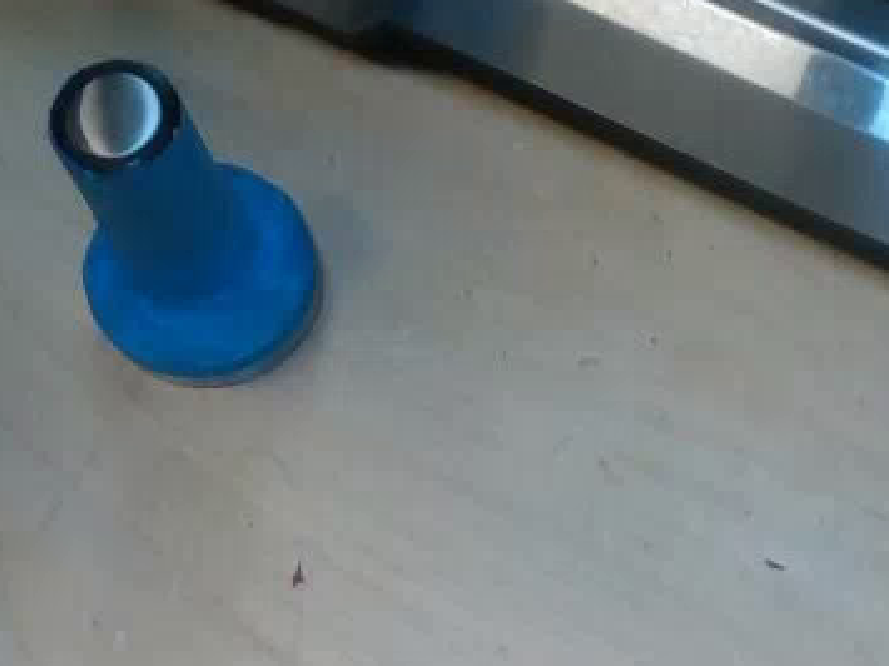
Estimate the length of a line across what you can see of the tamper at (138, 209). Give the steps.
Physical size ≈ 7.2 cm
Endpoints: (48, 121), (286, 354)
Apparent size = sqrt((286 - 48)^2 + (354 - 121)^2) = 333 px
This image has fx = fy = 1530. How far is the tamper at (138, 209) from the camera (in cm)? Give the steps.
Distance = focal length * physical size / apparent size = 1530 * 7.2 / 333 = 33.1 cm
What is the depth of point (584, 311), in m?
0.349
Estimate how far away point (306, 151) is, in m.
0.361
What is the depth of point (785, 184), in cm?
32.6
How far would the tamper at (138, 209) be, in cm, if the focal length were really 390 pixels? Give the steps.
Distance = focal length * physical size / apparent size = 390 * 7.2 / 333 = 8.4 cm
